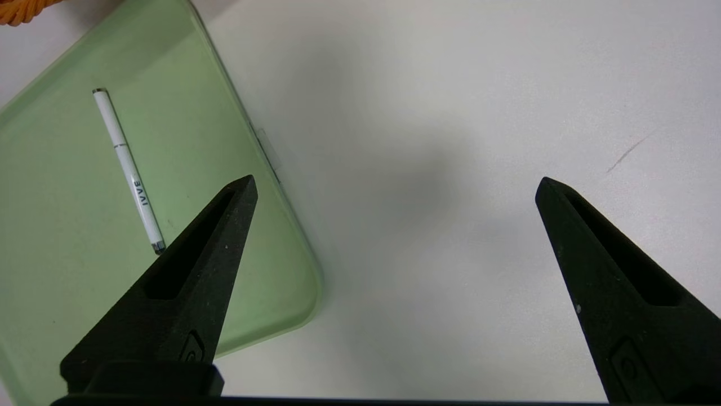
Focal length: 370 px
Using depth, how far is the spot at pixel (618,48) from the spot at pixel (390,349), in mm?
Measured in 3D, the distance from the spot at pixel (618,48) to the spot at pixel (390,349) is 231 millimetres.
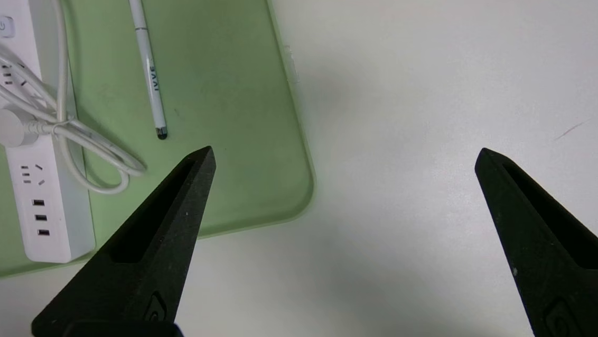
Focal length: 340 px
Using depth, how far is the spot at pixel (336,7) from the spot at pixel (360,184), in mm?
Measured in 3D, the distance from the spot at pixel (336,7) to the spot at pixel (360,184) is 143 millimetres.
